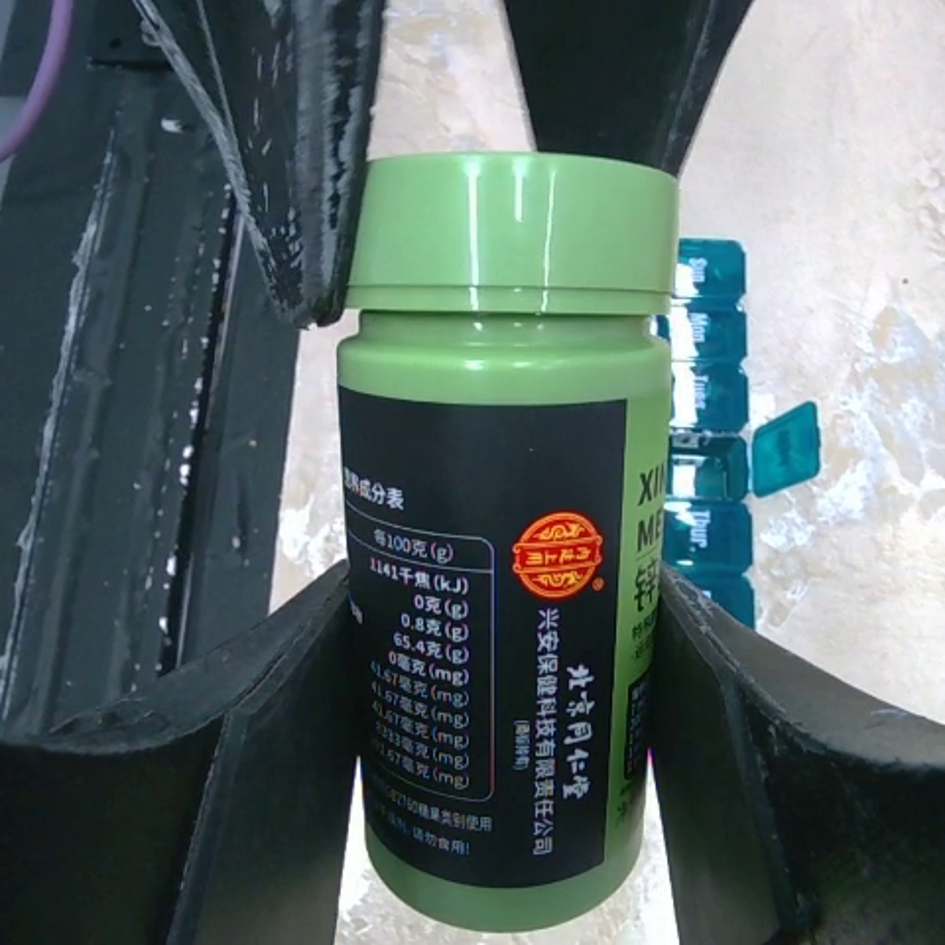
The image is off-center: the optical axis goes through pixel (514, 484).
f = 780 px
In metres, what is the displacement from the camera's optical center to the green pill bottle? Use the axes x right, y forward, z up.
(-0.001, 0.094, 0.014)

